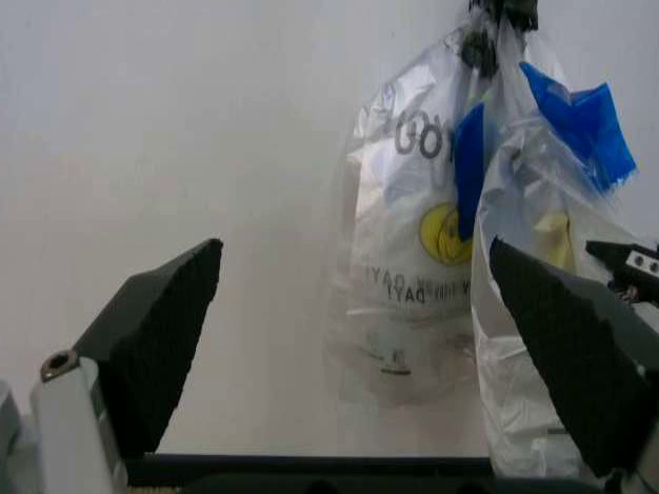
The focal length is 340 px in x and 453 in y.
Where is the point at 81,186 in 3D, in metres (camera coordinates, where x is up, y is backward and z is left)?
(0.060, -0.450, 0.330)

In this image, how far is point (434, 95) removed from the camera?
1.317 feet

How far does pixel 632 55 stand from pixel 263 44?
0.474 meters

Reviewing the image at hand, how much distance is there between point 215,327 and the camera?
1.668 feet

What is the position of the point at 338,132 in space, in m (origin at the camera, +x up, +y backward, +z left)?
(0.112, -0.447, -0.012)

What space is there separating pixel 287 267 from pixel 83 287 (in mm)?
295

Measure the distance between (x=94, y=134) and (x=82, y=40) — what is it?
8.3cm

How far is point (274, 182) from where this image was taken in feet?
1.507

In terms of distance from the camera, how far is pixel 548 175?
13.03 inches

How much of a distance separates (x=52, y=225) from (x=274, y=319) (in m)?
0.319

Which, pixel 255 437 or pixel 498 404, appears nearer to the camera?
pixel 498 404

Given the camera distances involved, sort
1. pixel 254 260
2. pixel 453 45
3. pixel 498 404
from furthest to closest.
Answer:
1. pixel 254 260
2. pixel 453 45
3. pixel 498 404

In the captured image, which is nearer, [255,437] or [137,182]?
[137,182]

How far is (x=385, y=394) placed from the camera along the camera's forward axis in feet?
1.452

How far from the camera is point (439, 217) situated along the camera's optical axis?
0.420 metres

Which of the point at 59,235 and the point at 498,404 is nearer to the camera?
the point at 498,404

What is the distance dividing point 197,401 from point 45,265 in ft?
0.852

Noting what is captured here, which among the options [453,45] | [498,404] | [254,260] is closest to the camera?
[498,404]

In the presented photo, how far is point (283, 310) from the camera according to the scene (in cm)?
50.6

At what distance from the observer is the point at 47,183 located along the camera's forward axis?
447mm

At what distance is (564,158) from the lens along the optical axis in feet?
1.078

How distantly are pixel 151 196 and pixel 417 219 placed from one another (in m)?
0.350

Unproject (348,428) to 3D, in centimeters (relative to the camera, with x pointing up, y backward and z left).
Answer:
(-22.5, -56.6, -3.3)
